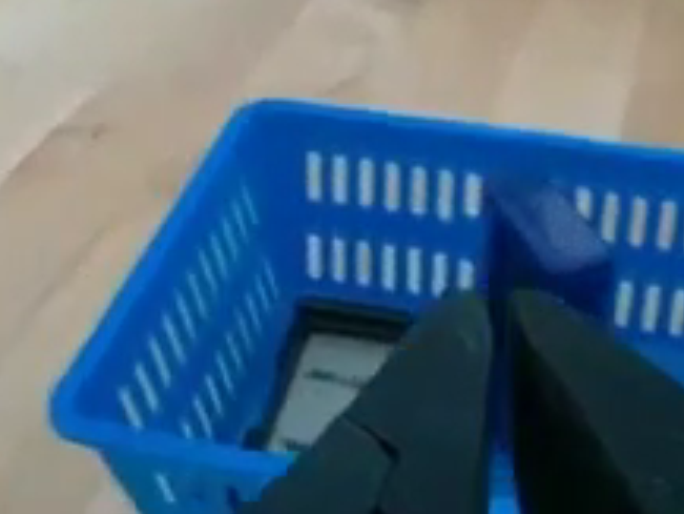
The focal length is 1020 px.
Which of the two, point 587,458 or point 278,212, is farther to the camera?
point 278,212

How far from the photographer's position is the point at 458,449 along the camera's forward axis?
0.071 meters

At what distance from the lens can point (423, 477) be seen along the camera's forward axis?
67mm

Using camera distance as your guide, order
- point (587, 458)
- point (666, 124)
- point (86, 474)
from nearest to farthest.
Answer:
point (587, 458), point (86, 474), point (666, 124)

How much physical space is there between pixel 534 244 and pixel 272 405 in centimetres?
7.6

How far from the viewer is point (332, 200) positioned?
0.888 feet

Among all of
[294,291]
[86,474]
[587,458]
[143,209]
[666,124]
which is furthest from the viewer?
[666,124]

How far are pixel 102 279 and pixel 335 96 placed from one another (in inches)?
4.69

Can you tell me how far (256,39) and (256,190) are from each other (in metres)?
0.169

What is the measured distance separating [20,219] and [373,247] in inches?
4.83

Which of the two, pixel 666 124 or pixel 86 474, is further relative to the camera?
pixel 666 124

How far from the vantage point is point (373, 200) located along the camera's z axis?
26.8 cm

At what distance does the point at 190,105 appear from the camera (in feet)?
1.231

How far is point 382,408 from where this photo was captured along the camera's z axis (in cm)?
7.8

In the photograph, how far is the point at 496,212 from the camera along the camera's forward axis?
0.234m

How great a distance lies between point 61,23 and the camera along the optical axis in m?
0.426

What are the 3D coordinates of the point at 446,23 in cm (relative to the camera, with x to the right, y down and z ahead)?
(4.4, -9.8, 42.0)

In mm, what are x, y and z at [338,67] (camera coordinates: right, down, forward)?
(-1, -74, 395)

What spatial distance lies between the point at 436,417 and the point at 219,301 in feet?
0.568

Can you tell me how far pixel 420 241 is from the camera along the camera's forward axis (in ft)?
0.886

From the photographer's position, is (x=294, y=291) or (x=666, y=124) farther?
(x=666, y=124)

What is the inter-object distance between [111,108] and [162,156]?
0.125 feet

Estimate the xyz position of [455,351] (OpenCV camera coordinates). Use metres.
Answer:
(0.010, 0.008, 0.088)
